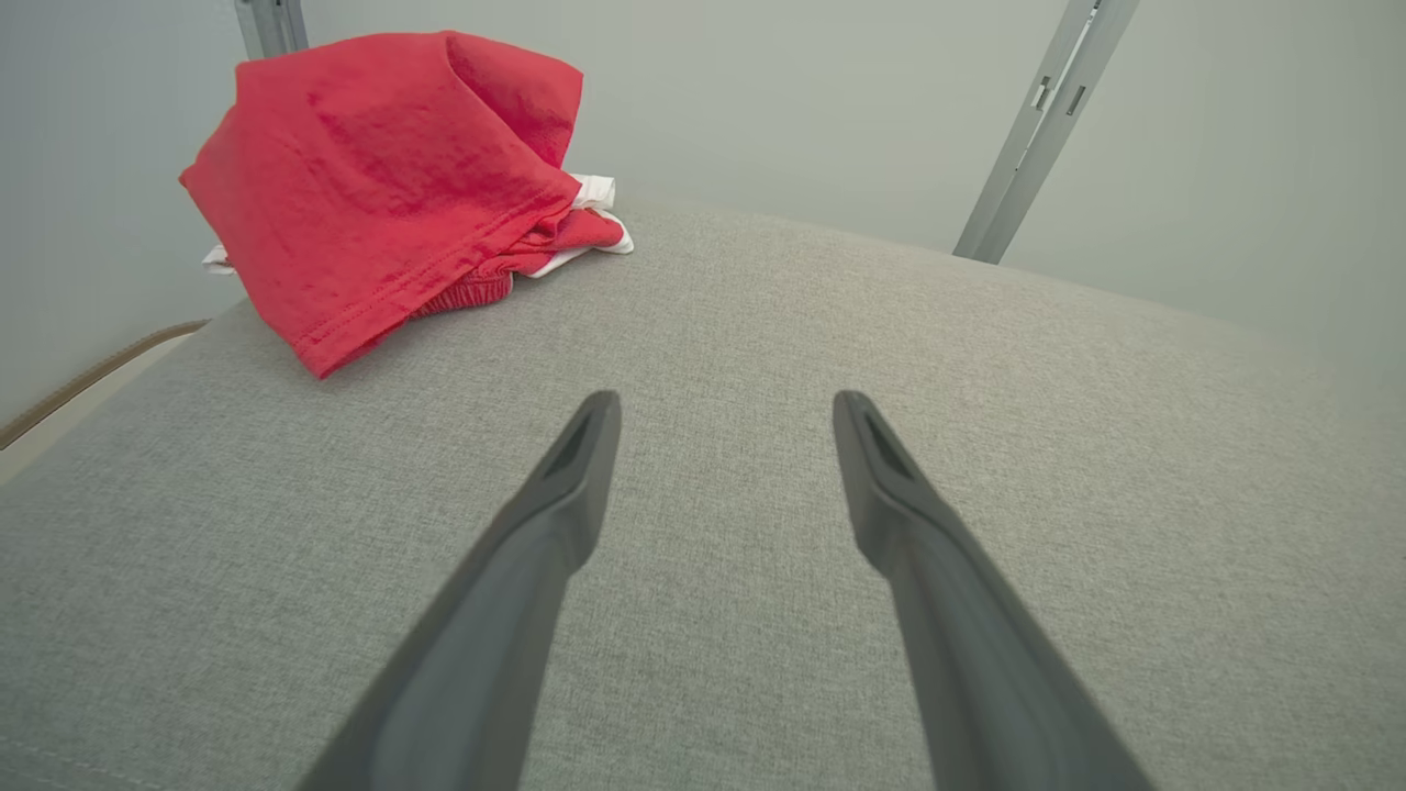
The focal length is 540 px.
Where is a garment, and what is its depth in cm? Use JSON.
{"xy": [385, 187], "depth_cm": 26.8}
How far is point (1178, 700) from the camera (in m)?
0.202
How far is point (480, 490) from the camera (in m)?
0.224
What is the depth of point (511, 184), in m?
0.315
